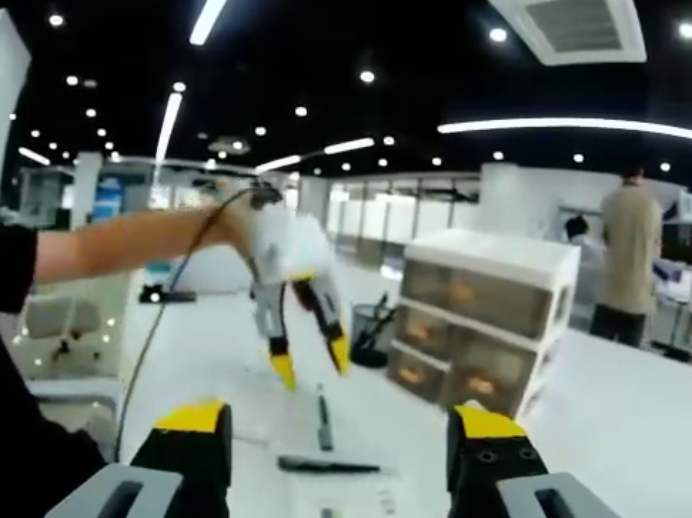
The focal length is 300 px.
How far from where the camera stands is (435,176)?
16.296ft

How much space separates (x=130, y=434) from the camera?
22.6 centimetres

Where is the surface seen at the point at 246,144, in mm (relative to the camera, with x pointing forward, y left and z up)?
(4887, 1756, 2026)

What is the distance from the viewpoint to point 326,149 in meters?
4.88

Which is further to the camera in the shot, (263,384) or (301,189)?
(301,189)

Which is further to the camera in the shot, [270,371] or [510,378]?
[270,371]

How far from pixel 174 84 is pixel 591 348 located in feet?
14.92

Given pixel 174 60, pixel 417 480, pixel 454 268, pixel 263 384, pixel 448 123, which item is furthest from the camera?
pixel 448 123

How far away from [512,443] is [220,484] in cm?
8.8

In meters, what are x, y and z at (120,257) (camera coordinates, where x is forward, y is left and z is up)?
(0.317, 0.294, 0.004)

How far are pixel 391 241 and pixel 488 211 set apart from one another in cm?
177.6

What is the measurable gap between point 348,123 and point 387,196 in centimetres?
140.9

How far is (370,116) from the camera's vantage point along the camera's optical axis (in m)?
4.00

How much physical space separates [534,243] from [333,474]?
37.9 cm

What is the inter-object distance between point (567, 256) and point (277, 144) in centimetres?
521.5

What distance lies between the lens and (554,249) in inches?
13.10

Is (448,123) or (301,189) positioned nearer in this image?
(448,123)

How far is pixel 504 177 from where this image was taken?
457.2cm

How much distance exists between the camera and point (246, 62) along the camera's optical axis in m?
2.71

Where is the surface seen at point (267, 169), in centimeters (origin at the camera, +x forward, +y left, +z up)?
(502.4, 136.8, 157.9)

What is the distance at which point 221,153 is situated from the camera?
4904mm

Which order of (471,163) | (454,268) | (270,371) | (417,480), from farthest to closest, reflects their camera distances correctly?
(471,163)
(270,371)
(454,268)
(417,480)

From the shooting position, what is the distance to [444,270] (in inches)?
14.51
